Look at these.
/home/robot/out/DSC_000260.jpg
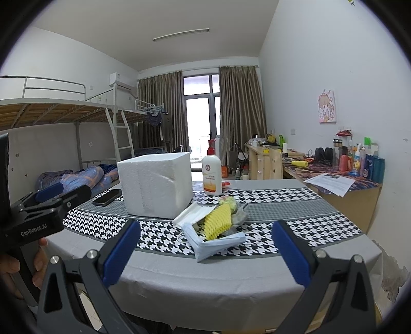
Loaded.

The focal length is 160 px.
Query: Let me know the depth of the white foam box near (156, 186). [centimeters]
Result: 39.4 centimetres.
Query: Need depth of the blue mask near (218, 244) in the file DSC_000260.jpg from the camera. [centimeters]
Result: 25.1 centimetres.
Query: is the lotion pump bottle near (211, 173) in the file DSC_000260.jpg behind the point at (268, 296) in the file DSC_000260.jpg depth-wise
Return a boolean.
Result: True
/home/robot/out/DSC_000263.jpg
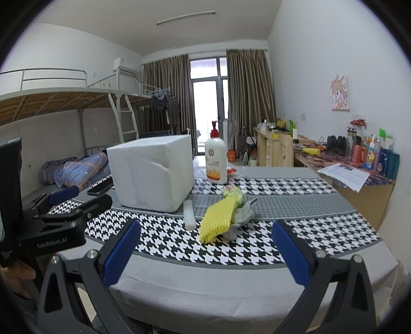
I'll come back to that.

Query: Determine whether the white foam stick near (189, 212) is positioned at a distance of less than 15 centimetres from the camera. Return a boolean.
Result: False
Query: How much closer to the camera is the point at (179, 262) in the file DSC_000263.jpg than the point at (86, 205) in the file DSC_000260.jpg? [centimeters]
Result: 25.8 centimetres.
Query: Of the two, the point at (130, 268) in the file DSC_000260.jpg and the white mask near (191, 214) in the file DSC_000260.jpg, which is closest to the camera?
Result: The point at (130, 268) in the file DSC_000260.jpg.
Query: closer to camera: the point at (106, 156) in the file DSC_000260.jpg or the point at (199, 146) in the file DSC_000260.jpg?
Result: The point at (106, 156) in the file DSC_000260.jpg.
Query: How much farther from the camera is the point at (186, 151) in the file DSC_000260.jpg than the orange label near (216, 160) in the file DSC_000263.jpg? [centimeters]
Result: 361.7 centimetres.
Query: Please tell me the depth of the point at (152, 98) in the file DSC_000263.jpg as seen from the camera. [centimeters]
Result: 271.7 centimetres.
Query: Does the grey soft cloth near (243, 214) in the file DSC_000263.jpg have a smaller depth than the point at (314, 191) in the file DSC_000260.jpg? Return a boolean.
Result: True
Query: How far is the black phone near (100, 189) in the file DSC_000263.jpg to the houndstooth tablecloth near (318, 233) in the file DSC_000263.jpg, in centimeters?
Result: 66.1 centimetres.
